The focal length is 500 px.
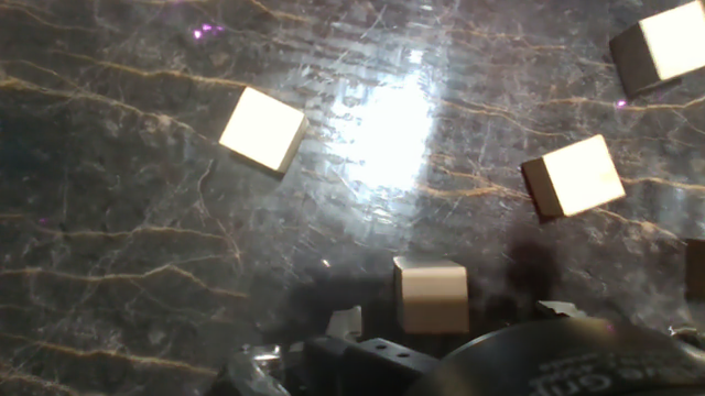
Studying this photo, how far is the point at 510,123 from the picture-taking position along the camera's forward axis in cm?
23.5

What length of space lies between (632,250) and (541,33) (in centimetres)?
11.0

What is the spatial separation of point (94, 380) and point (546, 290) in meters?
0.21

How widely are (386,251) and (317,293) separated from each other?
37 millimetres

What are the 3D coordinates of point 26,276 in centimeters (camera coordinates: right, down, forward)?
(-15.3, 3.5, 23.0)

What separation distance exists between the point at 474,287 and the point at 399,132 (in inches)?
3.17

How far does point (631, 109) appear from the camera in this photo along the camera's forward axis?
23.5cm

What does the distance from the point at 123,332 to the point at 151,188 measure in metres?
0.07

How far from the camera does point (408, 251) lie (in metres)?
0.23

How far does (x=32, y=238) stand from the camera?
0.23 metres

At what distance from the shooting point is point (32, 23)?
9.15 inches

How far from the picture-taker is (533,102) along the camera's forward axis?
0.23m

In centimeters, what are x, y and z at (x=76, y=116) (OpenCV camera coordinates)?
(-13.1, -4.0, 23.2)

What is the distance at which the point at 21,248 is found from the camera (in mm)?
231

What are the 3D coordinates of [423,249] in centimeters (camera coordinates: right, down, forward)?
(3.0, 2.2, 23.3)

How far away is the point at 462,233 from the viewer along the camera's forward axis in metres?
0.23

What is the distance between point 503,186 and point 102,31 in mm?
200

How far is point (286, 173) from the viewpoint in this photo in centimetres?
23.3
